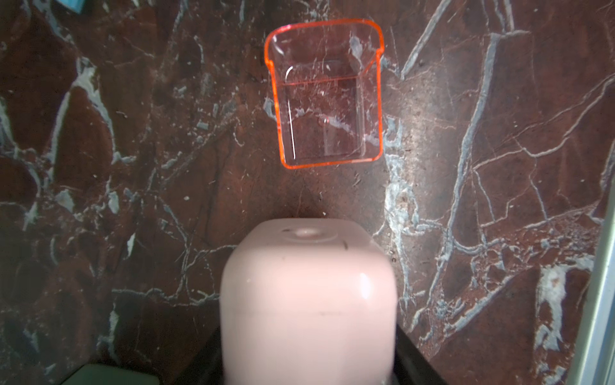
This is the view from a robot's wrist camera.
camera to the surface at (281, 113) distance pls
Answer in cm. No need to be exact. 13 cm
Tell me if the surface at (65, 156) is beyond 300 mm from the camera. no
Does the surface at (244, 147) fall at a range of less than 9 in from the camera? yes
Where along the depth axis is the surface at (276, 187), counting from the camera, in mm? 137 mm
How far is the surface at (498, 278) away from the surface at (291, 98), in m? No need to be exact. 0.17 m
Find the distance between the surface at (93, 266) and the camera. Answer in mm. 142 mm
